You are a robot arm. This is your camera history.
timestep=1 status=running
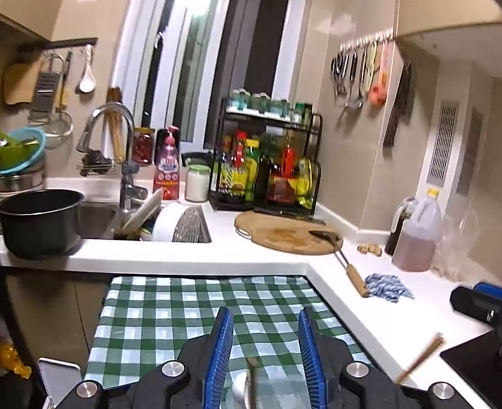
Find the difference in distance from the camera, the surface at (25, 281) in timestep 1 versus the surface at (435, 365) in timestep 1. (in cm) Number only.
18.4
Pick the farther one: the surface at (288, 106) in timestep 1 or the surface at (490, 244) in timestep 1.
surface at (288, 106) in timestep 1
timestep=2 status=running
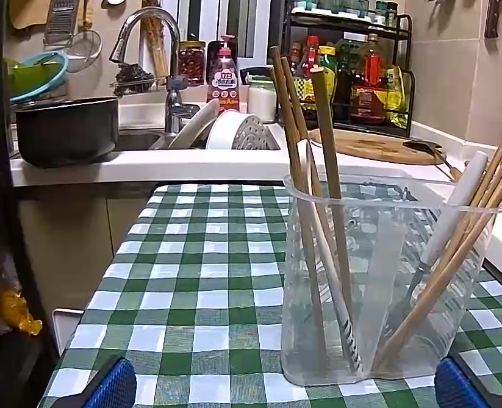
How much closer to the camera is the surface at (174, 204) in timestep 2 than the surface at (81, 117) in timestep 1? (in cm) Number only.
35.1
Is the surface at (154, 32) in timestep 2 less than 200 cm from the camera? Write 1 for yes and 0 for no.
1
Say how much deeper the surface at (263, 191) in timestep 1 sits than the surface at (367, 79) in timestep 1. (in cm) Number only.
30.6
